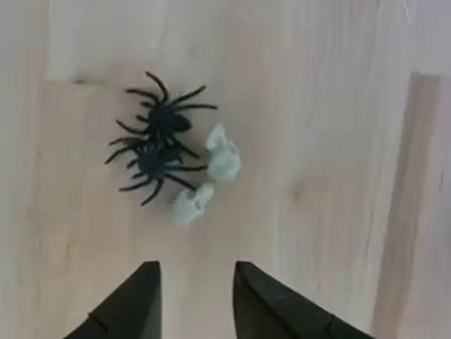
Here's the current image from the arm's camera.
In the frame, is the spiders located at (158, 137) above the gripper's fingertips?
Yes.
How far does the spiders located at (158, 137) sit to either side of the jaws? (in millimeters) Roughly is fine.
Left 14 millimeters.
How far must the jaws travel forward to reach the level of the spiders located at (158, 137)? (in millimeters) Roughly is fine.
55 millimeters.
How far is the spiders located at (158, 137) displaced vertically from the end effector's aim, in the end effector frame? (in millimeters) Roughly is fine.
Up 28 millimeters.
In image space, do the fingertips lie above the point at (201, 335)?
Yes.
